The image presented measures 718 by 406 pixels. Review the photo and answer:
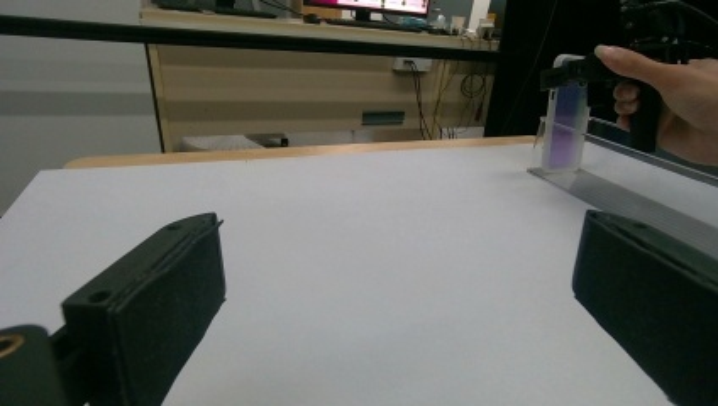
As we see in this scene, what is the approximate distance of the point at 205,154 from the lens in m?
0.507

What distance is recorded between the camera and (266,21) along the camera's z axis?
4.374 feet

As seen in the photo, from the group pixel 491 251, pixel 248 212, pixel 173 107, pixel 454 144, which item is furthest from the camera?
pixel 173 107

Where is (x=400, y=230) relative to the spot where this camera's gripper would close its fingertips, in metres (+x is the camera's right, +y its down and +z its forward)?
(0.026, 0.018, 0.215)

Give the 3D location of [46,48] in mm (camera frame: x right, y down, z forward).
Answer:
(-944, -466, 1099)

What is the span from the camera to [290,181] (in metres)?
0.401

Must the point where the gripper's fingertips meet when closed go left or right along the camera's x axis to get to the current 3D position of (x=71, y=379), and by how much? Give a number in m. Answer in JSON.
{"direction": "left", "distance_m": 0.051}

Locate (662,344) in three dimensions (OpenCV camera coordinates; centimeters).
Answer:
(5.7, 2.7, 6.9)

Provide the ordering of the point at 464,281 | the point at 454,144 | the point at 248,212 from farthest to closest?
the point at 454,144 → the point at 248,212 → the point at 464,281

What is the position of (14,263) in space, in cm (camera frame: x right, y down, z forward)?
(-23.2, 4.0, 24.5)

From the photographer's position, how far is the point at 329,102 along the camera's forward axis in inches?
61.29

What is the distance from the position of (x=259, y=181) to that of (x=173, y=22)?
3.606 ft

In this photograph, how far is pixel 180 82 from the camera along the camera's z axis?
1307 millimetres

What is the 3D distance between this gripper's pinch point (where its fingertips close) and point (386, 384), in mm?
115

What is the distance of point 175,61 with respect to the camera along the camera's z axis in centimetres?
127.1

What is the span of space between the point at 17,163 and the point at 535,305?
1.577m

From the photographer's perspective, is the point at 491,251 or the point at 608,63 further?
the point at 608,63

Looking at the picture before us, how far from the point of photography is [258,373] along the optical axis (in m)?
0.188

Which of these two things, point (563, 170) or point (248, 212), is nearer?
point (248, 212)

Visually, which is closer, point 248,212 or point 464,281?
point 464,281

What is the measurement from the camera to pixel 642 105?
38.7cm

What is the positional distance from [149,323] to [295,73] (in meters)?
1.497

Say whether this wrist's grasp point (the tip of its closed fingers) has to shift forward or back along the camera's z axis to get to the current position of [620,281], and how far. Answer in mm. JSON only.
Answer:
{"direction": "back", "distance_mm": 36}

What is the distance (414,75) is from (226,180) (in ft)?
4.659

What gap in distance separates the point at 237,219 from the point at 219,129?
1.240 metres

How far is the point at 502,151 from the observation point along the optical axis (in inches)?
22.55

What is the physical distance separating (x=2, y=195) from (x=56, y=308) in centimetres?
144.2
